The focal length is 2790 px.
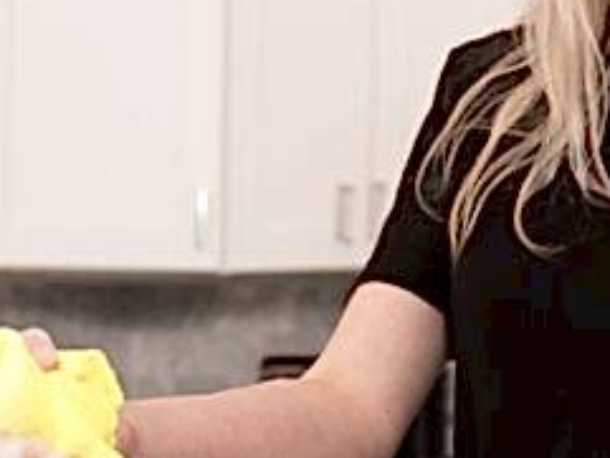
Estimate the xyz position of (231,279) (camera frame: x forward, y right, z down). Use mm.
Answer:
(4208, -111, 76)

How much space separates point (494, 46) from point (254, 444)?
34cm

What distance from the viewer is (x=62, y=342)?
422 cm

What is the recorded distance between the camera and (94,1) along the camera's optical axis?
147 inches

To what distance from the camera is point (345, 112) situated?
11.9ft

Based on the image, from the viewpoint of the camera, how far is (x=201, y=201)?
374cm

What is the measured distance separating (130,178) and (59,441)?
8.22 ft

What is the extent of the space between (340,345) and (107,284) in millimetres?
2545

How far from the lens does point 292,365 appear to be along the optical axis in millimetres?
3738

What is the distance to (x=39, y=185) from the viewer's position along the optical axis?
3697 mm

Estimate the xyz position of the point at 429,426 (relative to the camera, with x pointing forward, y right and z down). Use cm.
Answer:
(367, 16, 26)

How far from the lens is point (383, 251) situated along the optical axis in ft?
5.89

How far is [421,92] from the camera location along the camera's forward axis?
11.6ft

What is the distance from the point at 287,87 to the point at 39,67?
0.33m

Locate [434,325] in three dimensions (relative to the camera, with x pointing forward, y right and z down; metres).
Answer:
(1.79, 0.08, 0.06)

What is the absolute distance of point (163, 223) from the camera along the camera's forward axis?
3.73 meters

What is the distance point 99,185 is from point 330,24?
383 millimetres

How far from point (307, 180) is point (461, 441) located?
74.1 inches
